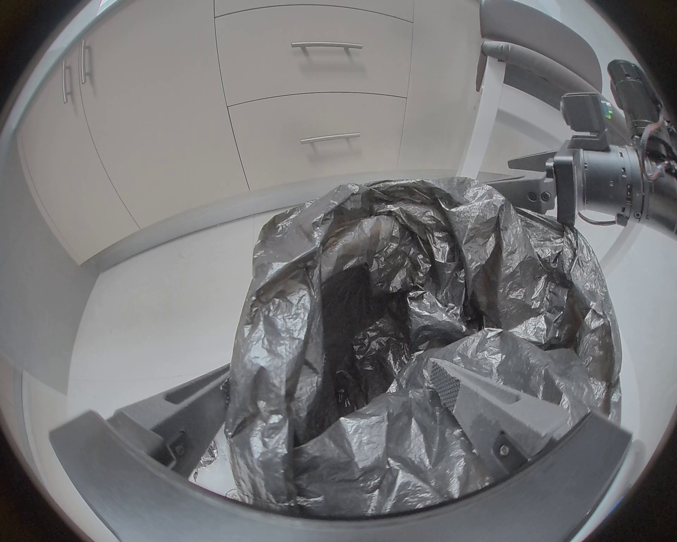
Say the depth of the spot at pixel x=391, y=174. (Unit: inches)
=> 22.1
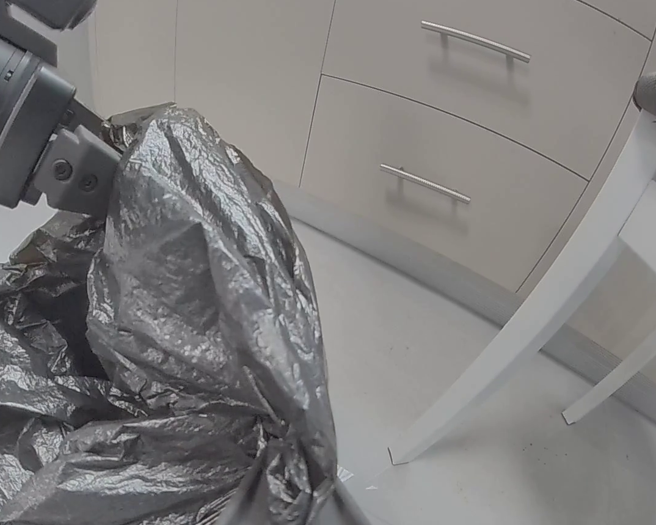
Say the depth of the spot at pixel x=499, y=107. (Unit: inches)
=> 16.3
